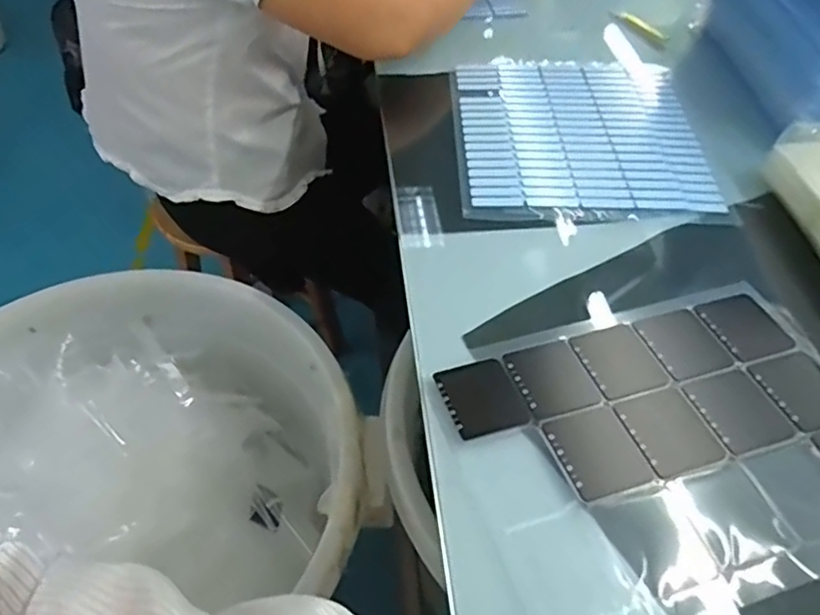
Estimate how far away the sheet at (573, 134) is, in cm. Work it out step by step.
Opposite edges: (457, 156), (707, 158)
Actual span ≈ 25.7 cm
Span in pixels = √((707 - 457)² + (158 - 156)²) = 250 px
Focal length ≈ 600 px
Distance = focal length · actual span / span in pixels = 600 · 25.7 / 250 = 61.7 cm
